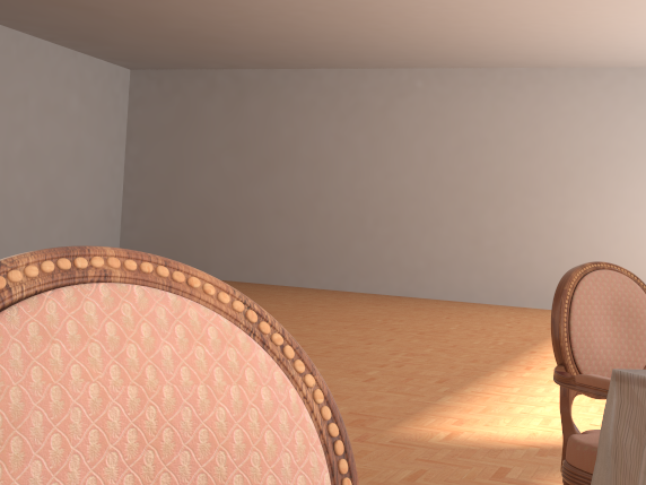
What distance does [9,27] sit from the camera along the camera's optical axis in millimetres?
16088

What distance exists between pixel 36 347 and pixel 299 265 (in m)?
17.9

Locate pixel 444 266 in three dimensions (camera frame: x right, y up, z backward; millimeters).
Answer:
(2096, -419, -17668)

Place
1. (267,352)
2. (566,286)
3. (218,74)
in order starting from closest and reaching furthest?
(267,352) → (566,286) → (218,74)

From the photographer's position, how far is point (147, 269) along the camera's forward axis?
0.69m

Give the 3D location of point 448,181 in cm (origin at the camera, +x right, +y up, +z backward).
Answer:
(216, 105, -1767)

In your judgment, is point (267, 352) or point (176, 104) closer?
point (267, 352)

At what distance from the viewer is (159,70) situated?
19583 mm

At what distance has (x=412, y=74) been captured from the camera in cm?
1791

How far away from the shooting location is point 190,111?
19.3 meters

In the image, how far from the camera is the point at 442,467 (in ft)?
14.2

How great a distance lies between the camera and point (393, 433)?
4.99 m

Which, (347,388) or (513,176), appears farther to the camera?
(513,176)

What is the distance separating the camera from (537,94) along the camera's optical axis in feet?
56.5

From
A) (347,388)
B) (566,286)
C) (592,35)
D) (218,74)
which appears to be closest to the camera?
(566,286)

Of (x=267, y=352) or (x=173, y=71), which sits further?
(x=173, y=71)

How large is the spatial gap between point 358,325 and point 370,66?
308 inches

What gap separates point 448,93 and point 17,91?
7345 mm

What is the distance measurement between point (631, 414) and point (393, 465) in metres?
1.99

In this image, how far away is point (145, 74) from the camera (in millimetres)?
19682

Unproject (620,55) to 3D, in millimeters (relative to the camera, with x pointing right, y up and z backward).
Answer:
(4499, 2822, -15853)

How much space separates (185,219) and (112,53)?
11.3 feet

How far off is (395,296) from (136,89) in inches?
264
